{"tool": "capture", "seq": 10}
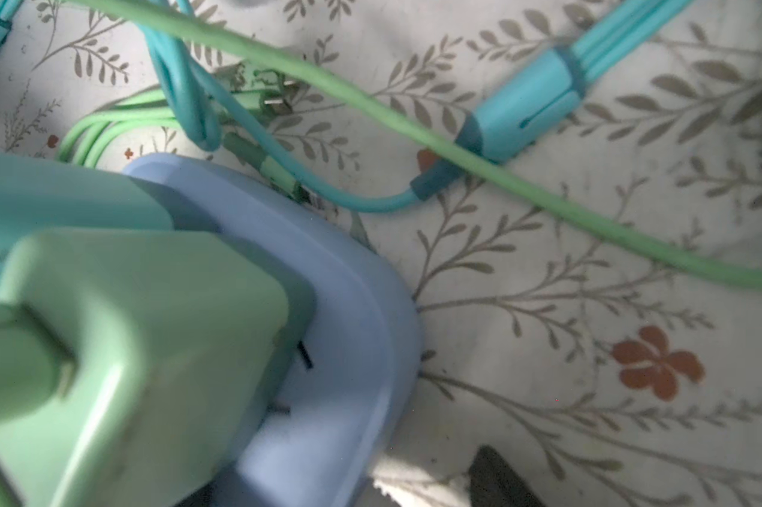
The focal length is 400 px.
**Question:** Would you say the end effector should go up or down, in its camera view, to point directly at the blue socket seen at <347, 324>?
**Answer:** up

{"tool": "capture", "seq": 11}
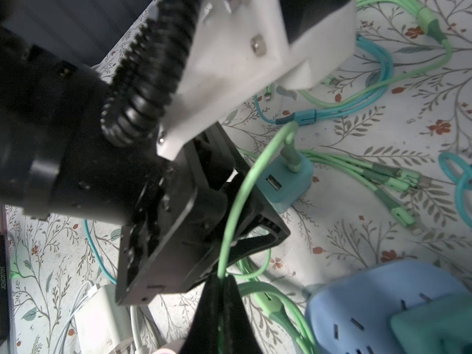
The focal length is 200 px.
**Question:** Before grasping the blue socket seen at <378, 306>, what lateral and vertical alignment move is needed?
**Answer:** 4 inches right, then 1 inch down

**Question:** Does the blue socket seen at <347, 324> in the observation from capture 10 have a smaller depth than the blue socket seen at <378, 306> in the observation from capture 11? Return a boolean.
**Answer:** true

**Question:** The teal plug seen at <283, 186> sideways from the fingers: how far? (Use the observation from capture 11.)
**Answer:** 2 inches right

